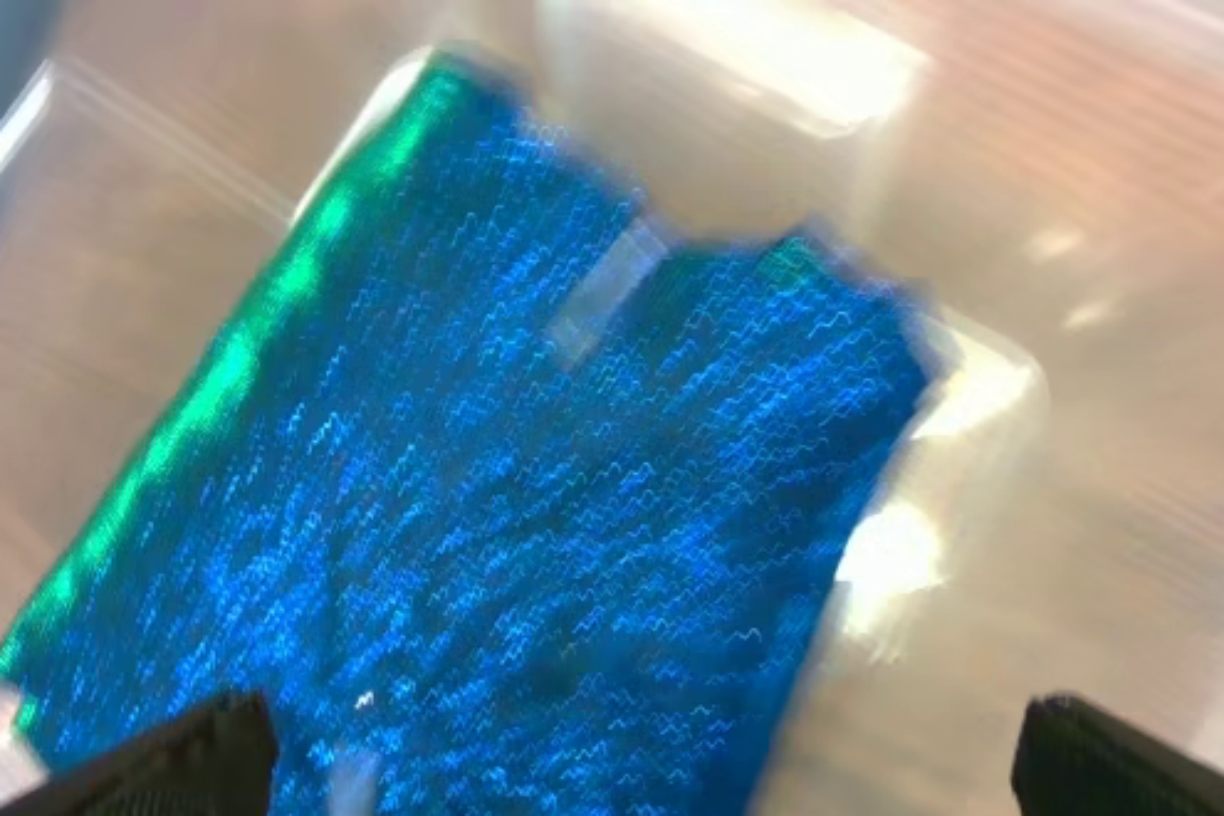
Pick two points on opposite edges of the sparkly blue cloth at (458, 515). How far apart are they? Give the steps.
Real size ≈ 19.6 cm
Opposite edges: (190, 381), (791, 682)
Apparent size = √((791 - 190)² + (682 - 381)²) = 672 px
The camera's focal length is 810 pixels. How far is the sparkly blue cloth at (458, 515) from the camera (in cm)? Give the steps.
Distance = focal length × real size / apparent size = 810 × 19.6 / 672 = 23.6 cm
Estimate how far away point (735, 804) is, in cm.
21.1
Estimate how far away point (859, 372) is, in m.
0.21
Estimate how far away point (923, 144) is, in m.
0.27
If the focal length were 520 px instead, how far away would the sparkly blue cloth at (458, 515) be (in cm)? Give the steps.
Distance = focal length × real size / apparent size = 520 × 19.6 / 672 = 15.2 cm
